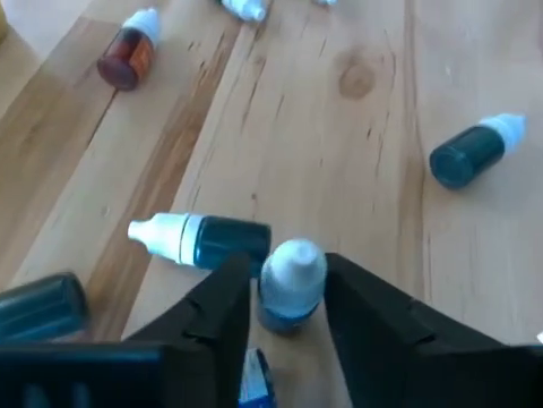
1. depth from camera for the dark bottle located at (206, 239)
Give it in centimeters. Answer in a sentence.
Relative to the camera, the dark bottle located at (206, 239) sits at a depth of 12.2 centimeters.
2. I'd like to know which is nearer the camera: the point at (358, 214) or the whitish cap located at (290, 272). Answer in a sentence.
From the camera's viewpoint, the closer of the point at (358, 214) and the whitish cap located at (290, 272) is the whitish cap located at (290, 272).
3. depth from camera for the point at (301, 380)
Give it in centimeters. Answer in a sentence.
The point at (301, 380) lies at roughly 11.6 centimeters from the camera.
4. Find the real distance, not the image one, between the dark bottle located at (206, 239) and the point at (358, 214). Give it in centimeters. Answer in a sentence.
The straight-line distance between the dark bottle located at (206, 239) and the point at (358, 214) is 6.3 centimeters.
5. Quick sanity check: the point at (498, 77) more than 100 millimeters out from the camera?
Yep.
